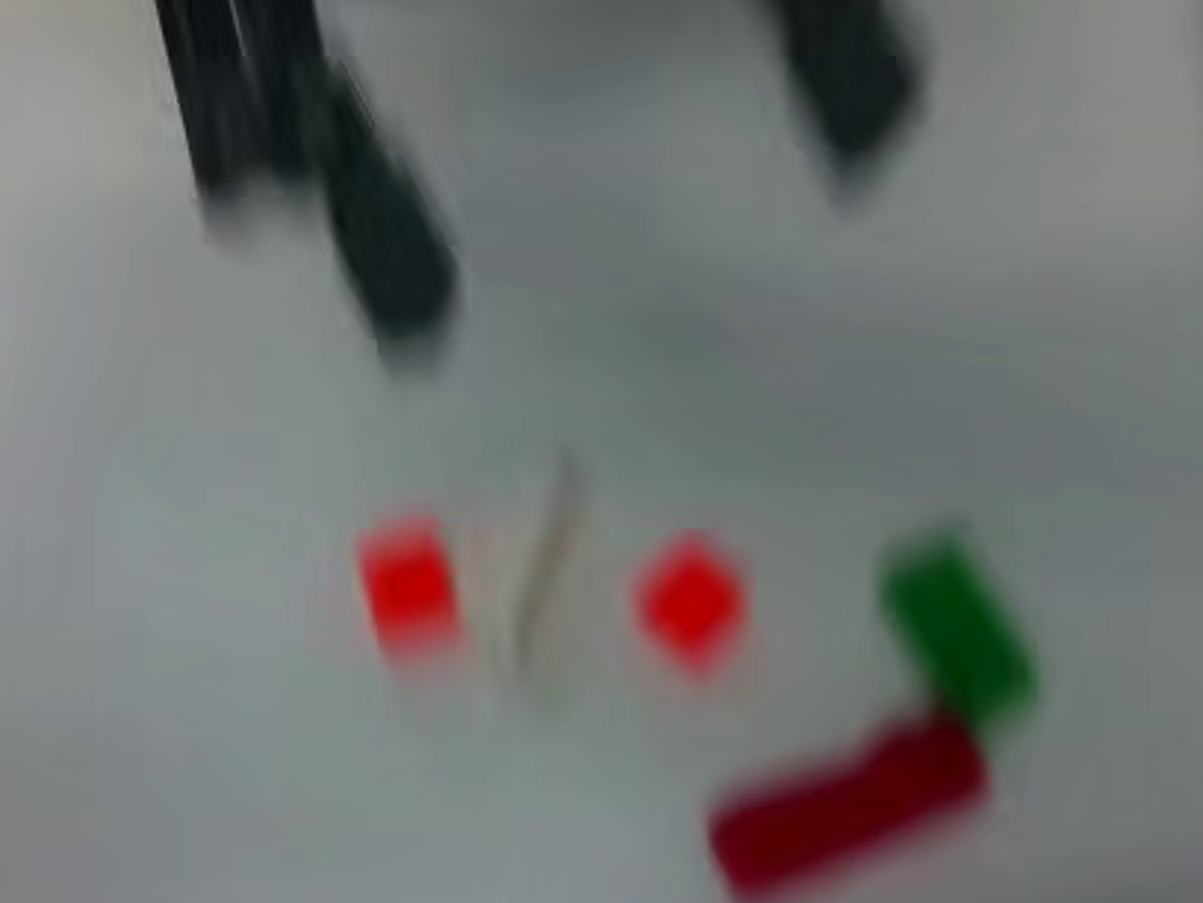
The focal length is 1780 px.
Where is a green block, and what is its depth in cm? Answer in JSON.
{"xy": [959, 635], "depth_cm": 31.6}
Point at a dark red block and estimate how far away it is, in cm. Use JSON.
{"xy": [776, 833], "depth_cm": 30.7}
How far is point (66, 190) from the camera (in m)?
0.374
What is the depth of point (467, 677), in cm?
32.3
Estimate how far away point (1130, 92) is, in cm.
36.3
